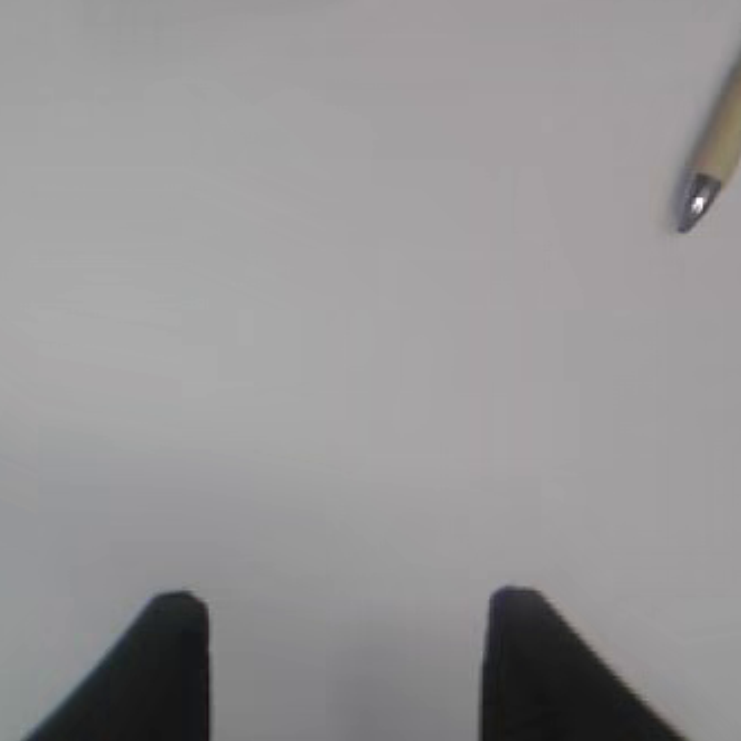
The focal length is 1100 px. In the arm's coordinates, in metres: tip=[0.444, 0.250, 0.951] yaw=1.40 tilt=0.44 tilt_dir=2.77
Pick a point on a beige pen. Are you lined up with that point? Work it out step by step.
Beige pen: pixel (737, 108)
Where the gripper would land: (273, 533)
Offset right in the picture ≈ 0.131 m
Offset up in the picture ≈ 0.121 m
Picture right, in the arm's axes = (cos(yaw), sin(yaw)) = (cos(1.40), sin(1.40)) = (0.170, 0.985)
Picture up, in the arm's axes = (-sin(yaw), cos(yaw)) = (-0.985, 0.170)
Move = offset right × picture right + offset up × picture up = 0.131 × (0.170, 0.985) + 0.121 × (-0.985, 0.170) = (-0.097, 0.150) m
New position = tip + move = (0.444, 0.250) + (-0.097, 0.150) = (0.347, 0.400) m
Length of the move = √((-0.097)² + 0.150²) = 0.179 m
Lined up (within 0.02 m)? 0.179 ≥ 0.02, so no
